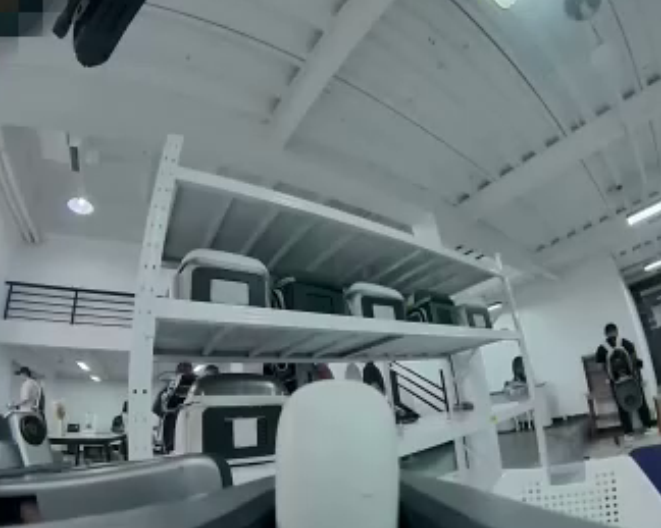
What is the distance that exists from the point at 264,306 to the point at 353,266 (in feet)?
2.323

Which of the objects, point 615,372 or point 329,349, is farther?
point 615,372

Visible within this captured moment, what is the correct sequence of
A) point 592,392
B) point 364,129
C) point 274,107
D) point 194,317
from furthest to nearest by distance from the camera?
point 592,392 → point 364,129 → point 274,107 → point 194,317

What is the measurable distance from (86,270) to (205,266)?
19.569ft

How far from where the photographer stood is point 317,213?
1105 millimetres

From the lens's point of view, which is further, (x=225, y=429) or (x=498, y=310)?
(x=498, y=310)

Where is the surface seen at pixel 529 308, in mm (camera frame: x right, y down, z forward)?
(3188, 640, 4346)

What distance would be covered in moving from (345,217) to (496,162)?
72.93 inches

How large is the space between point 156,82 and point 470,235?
2780 mm

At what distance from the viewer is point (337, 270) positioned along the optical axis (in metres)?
1.567

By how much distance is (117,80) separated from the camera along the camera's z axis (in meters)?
1.417

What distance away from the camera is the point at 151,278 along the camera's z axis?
0.676 metres

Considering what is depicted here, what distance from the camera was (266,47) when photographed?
1.434 m

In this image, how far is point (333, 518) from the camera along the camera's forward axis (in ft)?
0.220

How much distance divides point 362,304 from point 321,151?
1.261 metres

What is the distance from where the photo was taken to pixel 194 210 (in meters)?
1.019

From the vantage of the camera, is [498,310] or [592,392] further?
[498,310]

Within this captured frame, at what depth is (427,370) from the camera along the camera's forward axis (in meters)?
4.471

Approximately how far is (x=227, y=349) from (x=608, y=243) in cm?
453.6

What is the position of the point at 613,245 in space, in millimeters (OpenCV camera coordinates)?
(3848, -398, 3326)

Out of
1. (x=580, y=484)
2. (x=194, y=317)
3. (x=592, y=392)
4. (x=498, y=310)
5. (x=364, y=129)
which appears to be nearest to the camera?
(x=580, y=484)

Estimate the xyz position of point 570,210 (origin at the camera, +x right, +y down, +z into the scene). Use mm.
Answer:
(2668, -685, 2940)

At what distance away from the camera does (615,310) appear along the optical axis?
3.324 m
